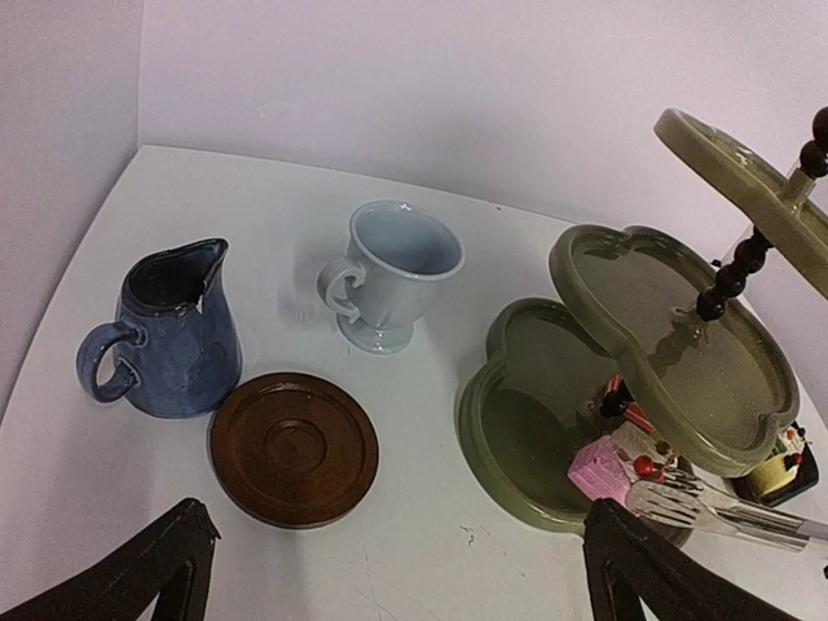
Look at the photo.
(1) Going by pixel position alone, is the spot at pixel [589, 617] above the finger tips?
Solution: No.
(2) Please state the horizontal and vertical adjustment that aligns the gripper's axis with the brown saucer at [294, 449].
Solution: Left 6.9 cm, down 11.1 cm.
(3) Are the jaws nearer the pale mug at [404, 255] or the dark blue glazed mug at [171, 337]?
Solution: The dark blue glazed mug.
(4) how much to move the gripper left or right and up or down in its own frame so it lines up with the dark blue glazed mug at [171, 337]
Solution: Left 13.0 cm, down 2.6 cm.
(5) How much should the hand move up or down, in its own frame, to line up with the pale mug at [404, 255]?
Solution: Down 2.9 cm.
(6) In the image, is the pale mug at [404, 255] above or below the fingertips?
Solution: Above.
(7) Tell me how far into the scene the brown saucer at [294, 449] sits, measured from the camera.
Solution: About 26.7 cm.
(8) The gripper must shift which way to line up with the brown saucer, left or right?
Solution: Left.
